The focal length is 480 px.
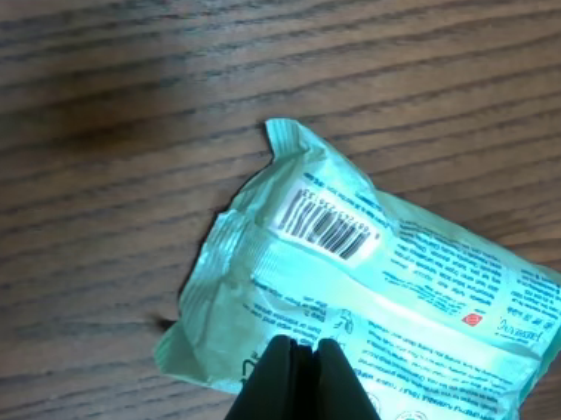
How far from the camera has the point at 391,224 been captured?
137 mm

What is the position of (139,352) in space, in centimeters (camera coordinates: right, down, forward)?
(-4.3, 4.4, 15.0)

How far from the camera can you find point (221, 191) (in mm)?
145

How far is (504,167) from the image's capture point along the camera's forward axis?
0.562 feet

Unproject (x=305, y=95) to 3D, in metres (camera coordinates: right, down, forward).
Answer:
(0.008, -0.035, 0.144)

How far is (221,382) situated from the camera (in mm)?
140

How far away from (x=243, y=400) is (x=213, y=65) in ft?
0.31

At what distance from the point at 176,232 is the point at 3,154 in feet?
0.16

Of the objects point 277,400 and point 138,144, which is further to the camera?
point 138,144

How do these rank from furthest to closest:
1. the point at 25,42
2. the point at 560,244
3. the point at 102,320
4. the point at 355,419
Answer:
1. the point at 560,244
2. the point at 102,320
3. the point at 25,42
4. the point at 355,419

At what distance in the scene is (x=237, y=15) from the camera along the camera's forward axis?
0.438 ft

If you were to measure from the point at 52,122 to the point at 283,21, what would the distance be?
2.71 inches

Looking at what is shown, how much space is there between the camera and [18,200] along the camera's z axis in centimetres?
13.0

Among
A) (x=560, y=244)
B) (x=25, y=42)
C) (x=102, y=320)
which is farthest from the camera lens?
(x=560, y=244)

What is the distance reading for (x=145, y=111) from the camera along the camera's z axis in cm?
13.4

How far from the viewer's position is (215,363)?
0.14 m

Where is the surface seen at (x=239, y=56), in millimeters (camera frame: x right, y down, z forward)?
(-12, -44, 136)

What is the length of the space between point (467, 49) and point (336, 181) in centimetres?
7.0

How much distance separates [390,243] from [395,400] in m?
0.05

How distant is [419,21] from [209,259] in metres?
0.10

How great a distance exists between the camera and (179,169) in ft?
0.46

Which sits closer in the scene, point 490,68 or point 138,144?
point 138,144

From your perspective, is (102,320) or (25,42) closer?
(25,42)
